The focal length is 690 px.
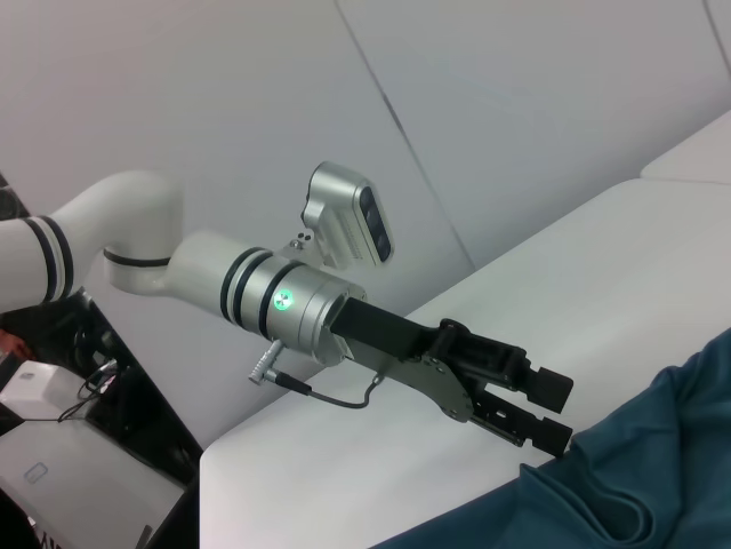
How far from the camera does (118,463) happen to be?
6.972 feet

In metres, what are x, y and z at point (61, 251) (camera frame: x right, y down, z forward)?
(-0.220, -0.019, 0.494)

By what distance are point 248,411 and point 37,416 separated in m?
1.444

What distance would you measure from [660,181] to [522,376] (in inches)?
19.10

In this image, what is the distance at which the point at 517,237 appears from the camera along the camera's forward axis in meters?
0.956

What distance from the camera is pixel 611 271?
26.98 inches

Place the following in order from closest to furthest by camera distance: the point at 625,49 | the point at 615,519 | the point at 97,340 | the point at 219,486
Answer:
the point at 615,519 → the point at 219,486 → the point at 625,49 → the point at 97,340

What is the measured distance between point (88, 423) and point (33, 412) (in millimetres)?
157

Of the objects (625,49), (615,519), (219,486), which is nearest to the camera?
(615,519)

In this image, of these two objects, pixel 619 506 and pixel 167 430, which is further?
pixel 167 430

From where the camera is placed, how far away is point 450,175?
91.2 centimetres

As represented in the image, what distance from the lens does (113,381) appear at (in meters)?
1.957

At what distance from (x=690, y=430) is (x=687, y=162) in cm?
51.0

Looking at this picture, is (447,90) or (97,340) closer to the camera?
(447,90)

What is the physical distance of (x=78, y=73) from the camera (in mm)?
771

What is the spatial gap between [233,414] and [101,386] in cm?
124.9

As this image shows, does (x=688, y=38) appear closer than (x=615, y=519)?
No

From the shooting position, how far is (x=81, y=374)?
2.039 metres

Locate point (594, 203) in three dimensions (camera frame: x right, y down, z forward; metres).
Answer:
(0.281, -0.095, 0.880)

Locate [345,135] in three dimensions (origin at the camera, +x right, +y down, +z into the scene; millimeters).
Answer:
(-33, -178, 865)

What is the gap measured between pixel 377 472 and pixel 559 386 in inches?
8.20

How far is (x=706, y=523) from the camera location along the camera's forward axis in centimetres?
33.5

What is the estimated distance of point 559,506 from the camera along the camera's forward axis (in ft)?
1.325
